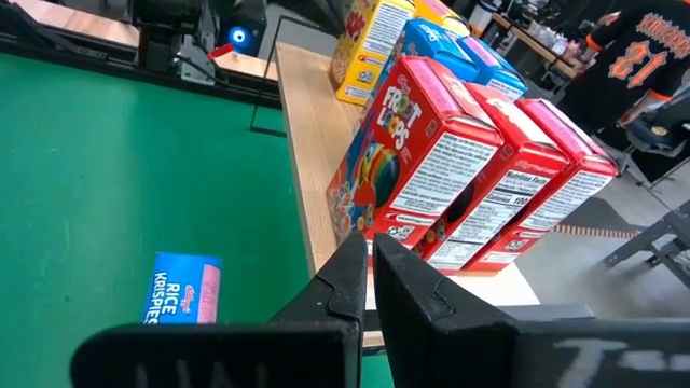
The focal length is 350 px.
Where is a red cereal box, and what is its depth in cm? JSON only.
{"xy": [528, 162], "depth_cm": 19.2}
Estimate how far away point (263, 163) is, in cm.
50.6
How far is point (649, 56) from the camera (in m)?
2.17
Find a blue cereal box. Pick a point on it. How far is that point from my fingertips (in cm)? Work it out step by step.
Where the fingertips would meet: at (375, 253), depth ≈ 10.9 cm
Blue cereal box: at (185, 281), depth ≈ 21.0 cm
Forward = object depth - fingertip depth = 21.0 - 10.9 = 10.1 cm
Right of the fingertips ≈ -10.4 cm
Down from the fingertips ≈ 3.4 cm
Straight-line distance = sqrt(forward^2 + right^2 + down^2) = sqrt(10.1^2 + (-10.4)^2 + 3.4^2) = 14.9 cm
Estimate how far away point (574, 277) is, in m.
2.06
